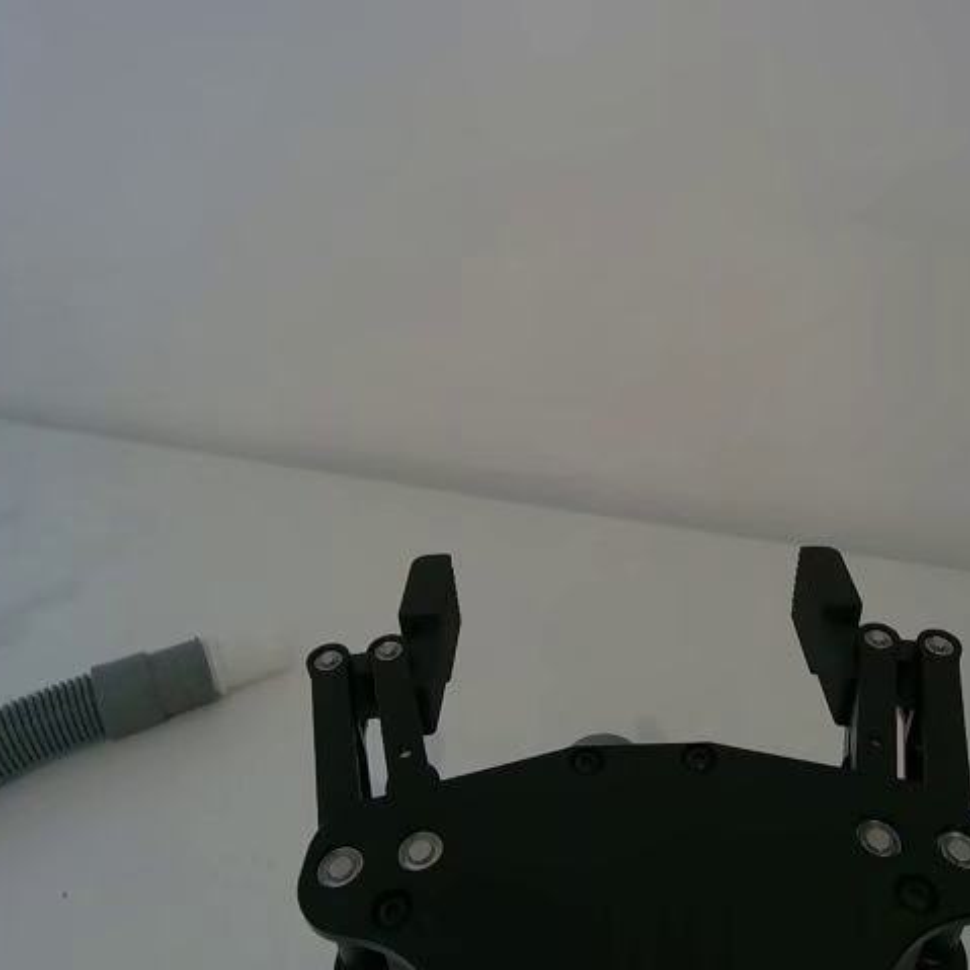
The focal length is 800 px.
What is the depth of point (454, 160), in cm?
40.2
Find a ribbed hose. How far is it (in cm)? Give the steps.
Location: (65, 711)
Edge pixels: (55, 686), (82, 747)
Span in the image = sqrt((82 - 55)^2 + (747 - 686)^2) = 67 px
True span: about 2.4 cm
Depth = focal length * true span / span in the image = 800 * 2.4 / 67 = 28.7 cm
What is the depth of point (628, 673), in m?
0.344
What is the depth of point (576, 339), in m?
0.432
